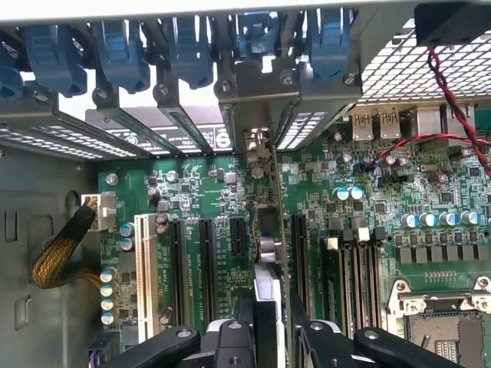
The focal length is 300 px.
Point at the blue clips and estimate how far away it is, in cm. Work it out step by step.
Position in the image: (123, 54)
Opposite edges: (100, 61), (143, 51)
Size in pixels = sqrt((143 - 100)^2 + (61 - 51)^2) = 44 px
True size: about 1.3 cm
Distance from the camera = focal length * true size / size in pixels = 300 * 1.3 / 44 = 8.9 cm
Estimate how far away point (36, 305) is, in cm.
15.5
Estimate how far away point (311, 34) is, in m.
0.086
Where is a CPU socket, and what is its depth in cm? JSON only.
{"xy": [437, 323], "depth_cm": 20.1}
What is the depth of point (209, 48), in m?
0.091
